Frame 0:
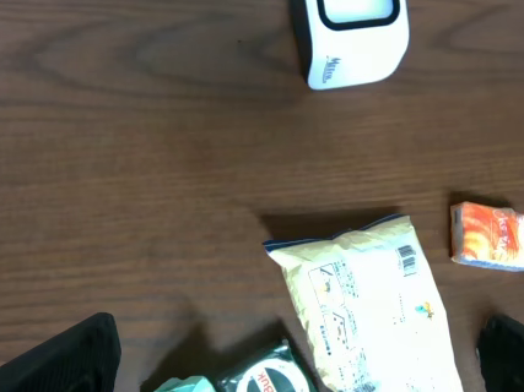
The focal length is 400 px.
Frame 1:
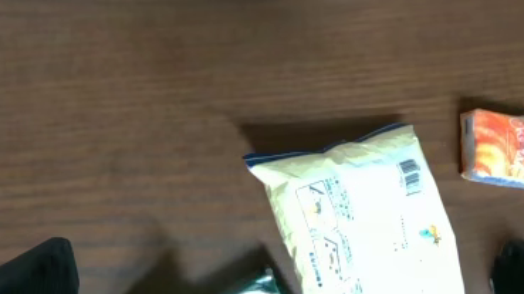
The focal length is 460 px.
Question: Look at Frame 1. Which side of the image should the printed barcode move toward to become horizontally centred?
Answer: Left.

